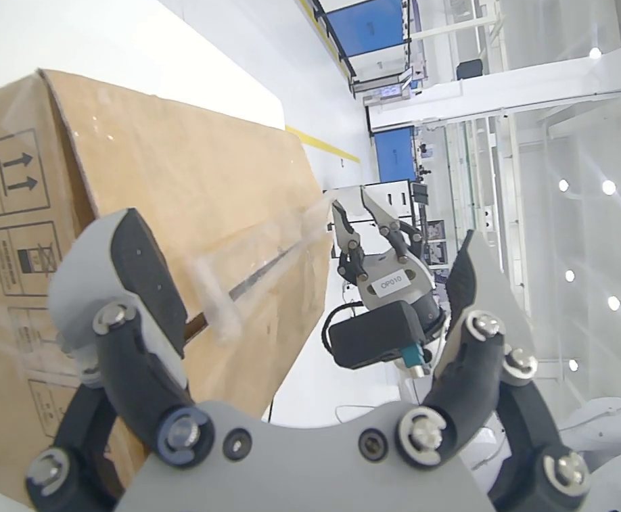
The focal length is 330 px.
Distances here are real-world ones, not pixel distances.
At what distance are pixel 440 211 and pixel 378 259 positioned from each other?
7491mm

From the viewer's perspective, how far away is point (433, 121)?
568.2 cm

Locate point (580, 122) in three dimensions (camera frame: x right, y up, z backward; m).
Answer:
(4.727, 2.309, -5.232)

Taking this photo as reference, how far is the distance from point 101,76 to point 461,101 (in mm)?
6286

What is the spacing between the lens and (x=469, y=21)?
5217mm

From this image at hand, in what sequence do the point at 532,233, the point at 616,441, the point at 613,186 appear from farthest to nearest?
the point at 532,233, the point at 613,186, the point at 616,441

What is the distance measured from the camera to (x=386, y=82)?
531.8 cm

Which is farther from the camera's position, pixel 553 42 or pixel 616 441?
pixel 553 42

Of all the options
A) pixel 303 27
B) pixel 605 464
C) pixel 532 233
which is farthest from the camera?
pixel 532 233

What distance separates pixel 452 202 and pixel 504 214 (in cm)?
103.9

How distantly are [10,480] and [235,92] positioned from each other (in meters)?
0.575

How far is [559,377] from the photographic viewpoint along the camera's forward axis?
652.2cm

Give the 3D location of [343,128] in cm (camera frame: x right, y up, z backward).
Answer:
(48.8, 182.8, -447.8)

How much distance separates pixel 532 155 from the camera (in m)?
6.032

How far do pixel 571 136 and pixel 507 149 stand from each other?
1.120m

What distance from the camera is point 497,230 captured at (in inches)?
264.34

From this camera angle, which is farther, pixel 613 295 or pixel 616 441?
pixel 613 295

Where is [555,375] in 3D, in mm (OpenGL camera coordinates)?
(4929, -2421, -6632)

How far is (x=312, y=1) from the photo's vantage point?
3.151 meters

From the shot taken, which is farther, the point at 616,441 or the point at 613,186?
the point at 613,186

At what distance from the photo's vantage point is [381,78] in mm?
5231

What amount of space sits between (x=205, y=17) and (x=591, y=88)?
18.959 ft

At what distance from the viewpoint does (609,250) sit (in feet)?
16.851
